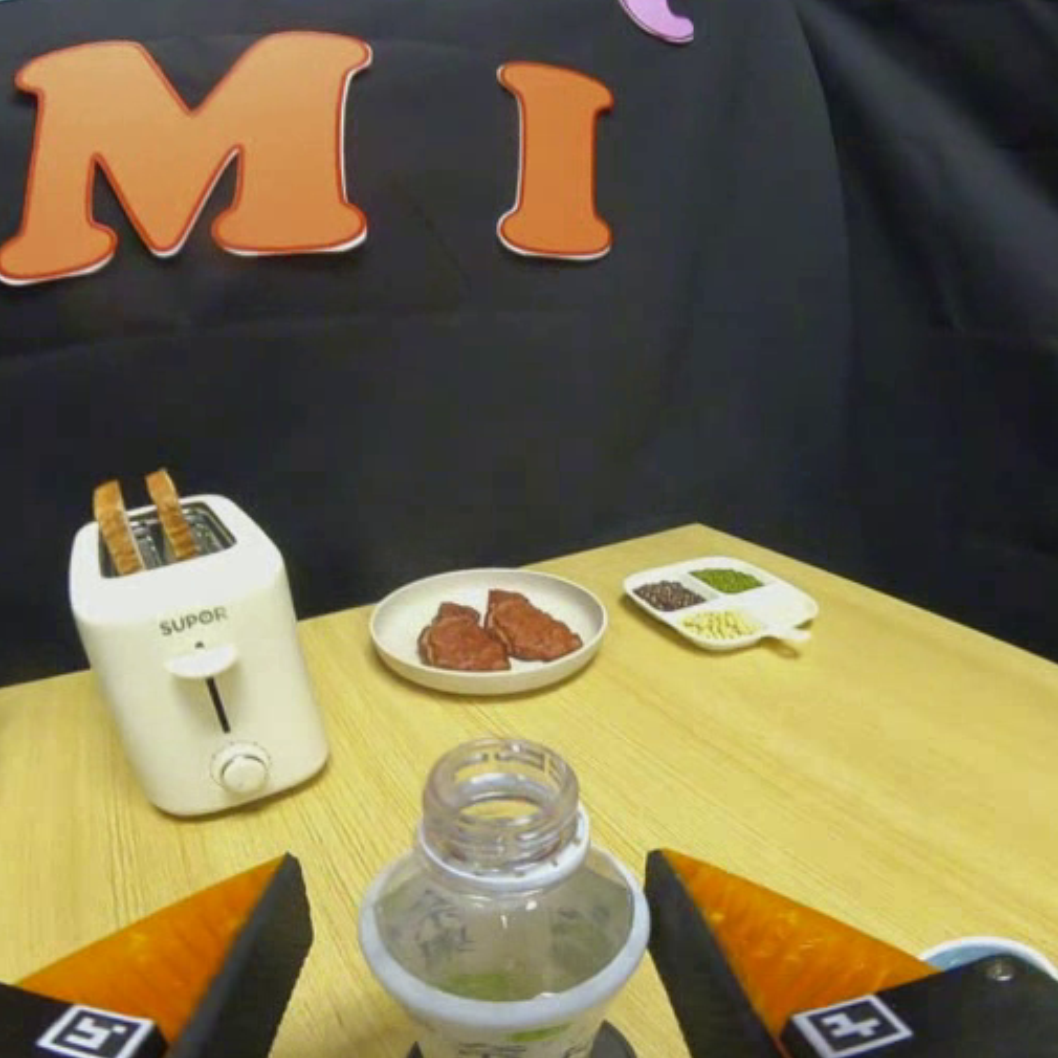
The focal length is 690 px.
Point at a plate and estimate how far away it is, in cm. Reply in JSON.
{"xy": [566, 600], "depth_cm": 58.4}
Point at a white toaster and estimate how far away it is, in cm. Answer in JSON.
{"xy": [183, 621], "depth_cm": 27.7}
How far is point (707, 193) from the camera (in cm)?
69.3
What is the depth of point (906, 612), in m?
0.57
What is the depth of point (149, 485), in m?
0.37
